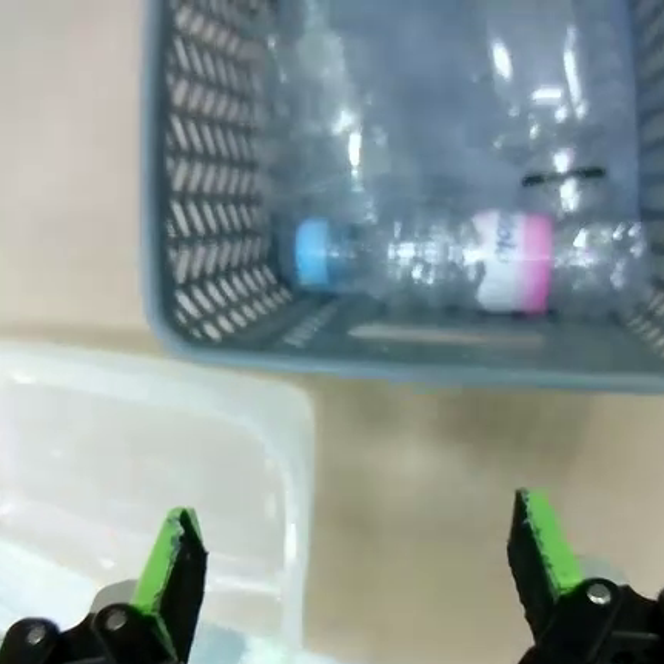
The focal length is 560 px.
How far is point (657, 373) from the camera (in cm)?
17.4
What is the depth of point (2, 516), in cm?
45.4
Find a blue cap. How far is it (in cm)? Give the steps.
Location: (313, 239)
Edges: (311, 219), (311, 287)
Size in pixels = 287 - 219 = 68 px
Actual size ≈ 3.6 cm
Depth = focal length * actual size / size in pixels = 560 * 3.6 / 68 = 29.6 cm
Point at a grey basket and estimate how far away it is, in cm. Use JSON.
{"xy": [224, 307], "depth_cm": 23.8}
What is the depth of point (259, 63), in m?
0.265
